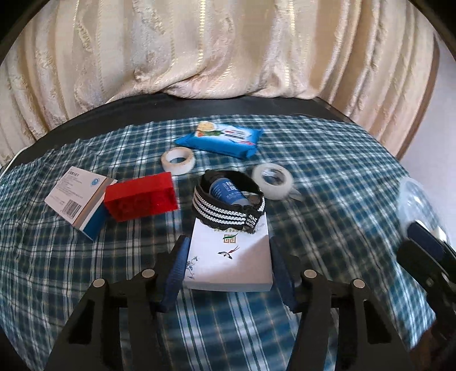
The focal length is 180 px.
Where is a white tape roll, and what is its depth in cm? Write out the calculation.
Pixel: (178, 168)
Opposite edges: (162, 166), (194, 155)
Apparent size = sqrt((194 - 162)**2 + (166 - 155)**2) = 34 px
True size ~ 3.7 cm
Distance = focal length * true size / apparent size = 180 * 3.7 / 34 = 19.6 cm
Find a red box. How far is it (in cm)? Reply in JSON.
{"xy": [151, 195], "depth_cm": 13.5}
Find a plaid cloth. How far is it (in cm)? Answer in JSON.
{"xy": [344, 228], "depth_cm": 15.8}
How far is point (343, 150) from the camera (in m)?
0.264
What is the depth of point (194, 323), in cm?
9.8
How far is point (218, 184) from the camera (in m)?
0.127
